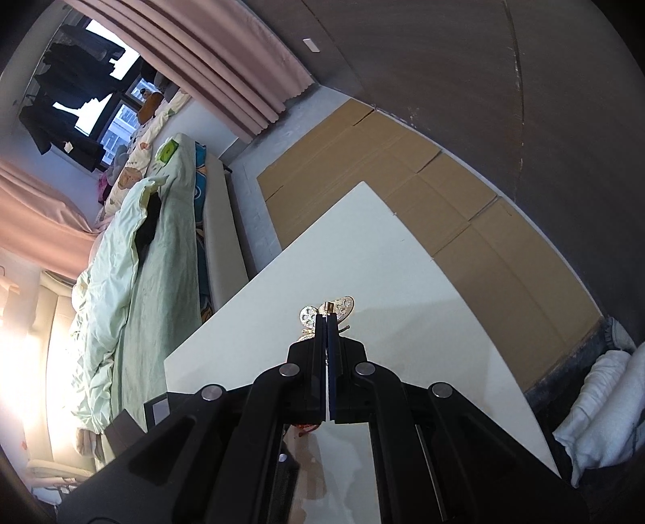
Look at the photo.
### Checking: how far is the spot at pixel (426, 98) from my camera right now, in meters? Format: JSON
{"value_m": 0.569}

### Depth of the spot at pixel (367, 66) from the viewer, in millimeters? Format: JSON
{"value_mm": 687}

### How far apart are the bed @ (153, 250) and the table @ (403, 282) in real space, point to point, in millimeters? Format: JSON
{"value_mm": 723}

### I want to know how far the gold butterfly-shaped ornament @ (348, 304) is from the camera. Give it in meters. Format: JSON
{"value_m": 0.141}

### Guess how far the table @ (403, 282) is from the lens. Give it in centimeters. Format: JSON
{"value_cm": 18.8}

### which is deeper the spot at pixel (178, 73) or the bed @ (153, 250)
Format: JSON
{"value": "spot at pixel (178, 73)"}

